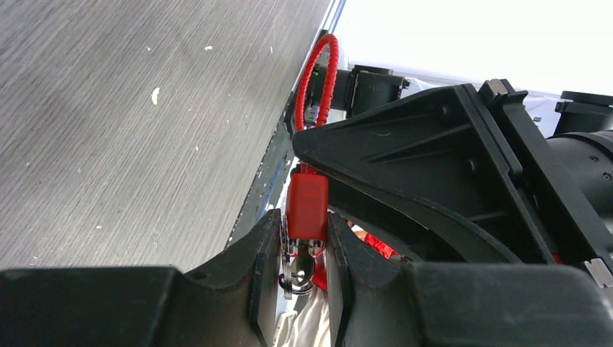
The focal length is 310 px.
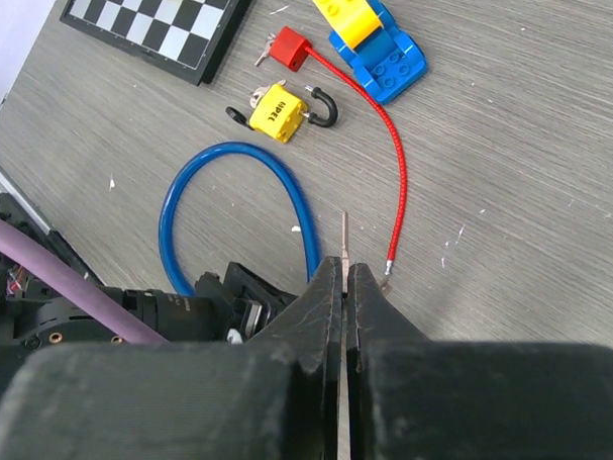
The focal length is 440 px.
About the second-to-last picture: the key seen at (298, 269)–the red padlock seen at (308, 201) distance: 0.028 m
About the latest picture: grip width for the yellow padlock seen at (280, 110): 0.045 m
